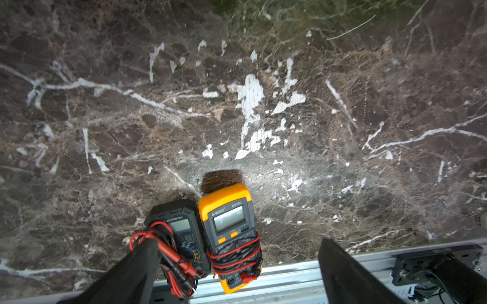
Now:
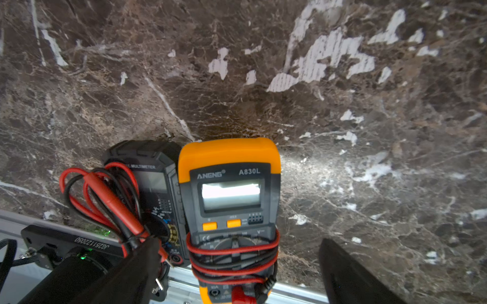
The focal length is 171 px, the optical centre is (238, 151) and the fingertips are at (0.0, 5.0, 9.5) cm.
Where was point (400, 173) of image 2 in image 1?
[306, 181]
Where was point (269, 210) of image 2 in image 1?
[250, 220]
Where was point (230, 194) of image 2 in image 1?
[229, 218]
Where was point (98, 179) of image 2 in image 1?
[153, 235]
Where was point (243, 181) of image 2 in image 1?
[234, 209]
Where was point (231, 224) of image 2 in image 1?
[233, 235]
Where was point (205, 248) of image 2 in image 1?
[221, 253]
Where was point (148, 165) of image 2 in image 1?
[177, 217]
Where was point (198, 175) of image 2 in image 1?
[212, 214]
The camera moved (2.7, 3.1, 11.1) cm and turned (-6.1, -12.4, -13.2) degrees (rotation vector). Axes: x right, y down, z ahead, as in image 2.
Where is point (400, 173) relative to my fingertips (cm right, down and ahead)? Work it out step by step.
Match in image 1: (306, 181)
Lens distortion: small
With the camera's turn undone = (306, 181) rotated by (6.1, 12.4, 13.2) degrees = (344, 186)
Disparity in x = 344 - 400 = -56 px
Pixels from centre = 344 - 238 = 106 px
Depth = (focal length * move right - pixels from centre * move ahead) / disparity = (171 * 2.7 - 106 * 11.1) / (-56) = (461.7 - 1176.6) / (-56) = -714.9 / (-56) = 12.8 cm
Right of the camera ≈ 12.2 cm
Down from the camera ≈ 1.5 cm
From the fingertips = (right, down, depth) - fingertips = (12.2, 1.5, 12.8) - (0.0, 5.0, 9.5) = (12.2, -3.5, 3.3) cm
Between the fingers? no
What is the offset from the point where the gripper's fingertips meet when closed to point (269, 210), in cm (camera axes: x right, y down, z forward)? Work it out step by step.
Match in image 1: (250, 220)
Lens distortion: small
With the camera's turn undone = (250, 220) rotated by (6.1, 12.4, 13.2) degrees = (273, 206)
Disparity in x = 273 - 269 = 4 px, too small to triangulate
Depth ≈ 12.3 cm
Right of the camera ≈ 2.3 cm
Down from the camera ≈ 3.9 cm
From the fingertips = (right, down, depth) - fingertips = (2.3, 3.9, 12.3) - (0.0, 5.0, 9.5) = (2.3, -1.1, 2.8) cm
Between the fingers? no
